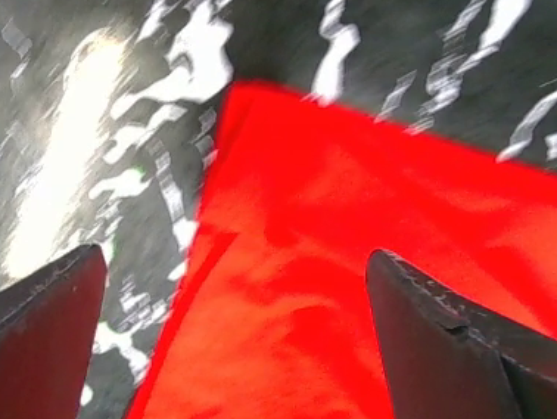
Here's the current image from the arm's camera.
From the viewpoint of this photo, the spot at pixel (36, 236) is 254 millimeters away.
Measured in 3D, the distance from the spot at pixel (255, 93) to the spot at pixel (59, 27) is 86 millimeters.
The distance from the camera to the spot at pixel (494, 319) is 102 millimeters.
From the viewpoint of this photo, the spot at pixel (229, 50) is 239 millimeters away.
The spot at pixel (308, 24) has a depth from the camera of 239 millimeters.
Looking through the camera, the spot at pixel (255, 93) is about 244 millimeters away.
